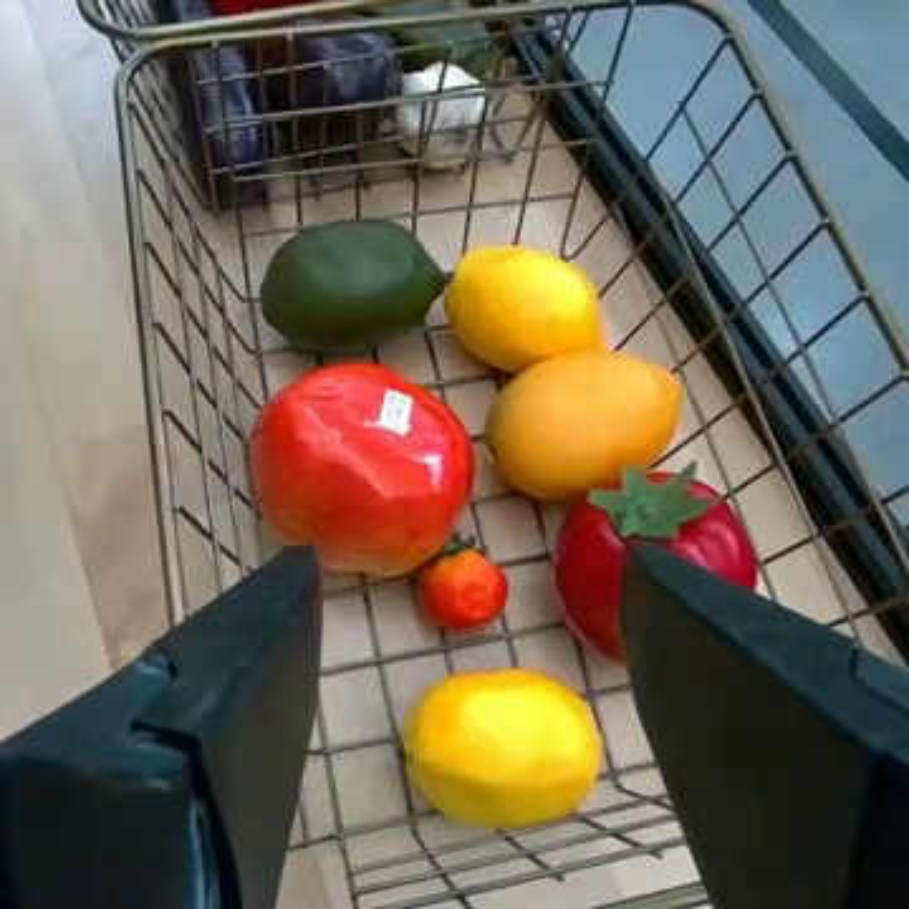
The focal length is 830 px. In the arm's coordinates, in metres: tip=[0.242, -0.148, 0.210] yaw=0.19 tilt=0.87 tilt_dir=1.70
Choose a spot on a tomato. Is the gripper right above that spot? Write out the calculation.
Tomato: at (359, 465)
Where the gripper would land: (370, 794)
Offset right in the image ≈ -0.008 m
Offset up in the image ≈ 0.095 m
Image right, in the arm's axes = (cos(yaw), sin(yaw)) = (cos(0.19), sin(0.19)) = (0.982, 0.189)
Image up, in the arm's axes = (-sin(yaw), cos(yaw)) = (-0.189, 0.982)
Move = offset right * image right + offset up * image up = -0.008 * (0.982, 0.189) + 0.095 * (-0.189, 0.982) = (-0.026, 0.092) m
Goal = tip + move = (0.242, -0.148) + (-0.026, 0.092) = (0.216, -0.056) m
Distance to move = sqrt((-0.026)^2 + 0.092^2) = 0.096 m
Lined up (within 0.02 m)? 0.096 >= 0.02, so no
